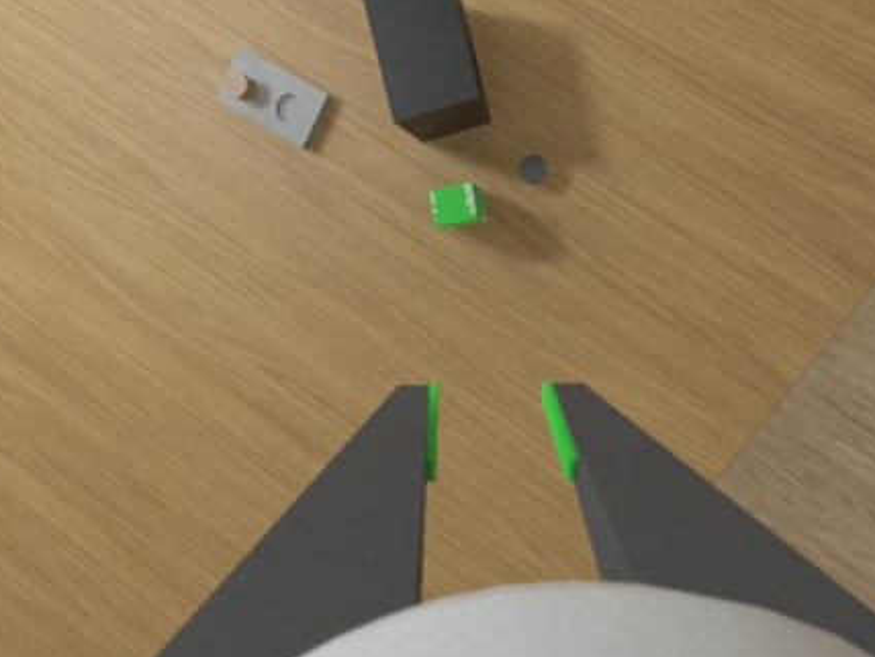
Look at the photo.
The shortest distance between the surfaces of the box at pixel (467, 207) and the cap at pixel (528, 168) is 3 cm.
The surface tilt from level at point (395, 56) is 0 deg.
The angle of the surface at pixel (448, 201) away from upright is 90 deg.
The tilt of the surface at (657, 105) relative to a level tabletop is 0 deg.
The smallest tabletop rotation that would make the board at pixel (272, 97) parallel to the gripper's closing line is 30 deg.
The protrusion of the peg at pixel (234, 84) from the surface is 2 cm.
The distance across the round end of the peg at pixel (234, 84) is 2 cm.
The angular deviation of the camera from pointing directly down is 15 deg.
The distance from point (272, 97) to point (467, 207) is 21 cm.
